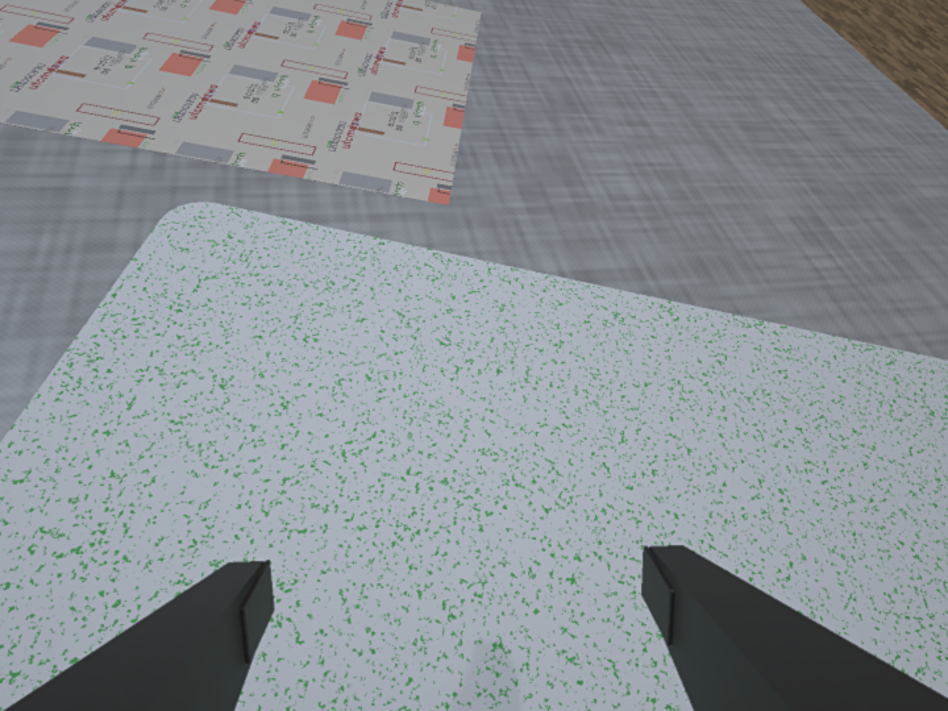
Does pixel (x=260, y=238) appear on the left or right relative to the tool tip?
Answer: left
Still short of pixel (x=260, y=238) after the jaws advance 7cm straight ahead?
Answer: yes
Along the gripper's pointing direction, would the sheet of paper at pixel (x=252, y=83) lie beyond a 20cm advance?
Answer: yes
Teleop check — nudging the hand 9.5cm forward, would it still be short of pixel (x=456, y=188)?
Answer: yes
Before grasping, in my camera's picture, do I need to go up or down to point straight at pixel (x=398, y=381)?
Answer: up
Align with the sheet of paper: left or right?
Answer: left
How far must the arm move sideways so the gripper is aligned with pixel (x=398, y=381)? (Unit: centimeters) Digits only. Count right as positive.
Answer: -2.0
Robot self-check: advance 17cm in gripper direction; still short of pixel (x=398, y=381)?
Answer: no
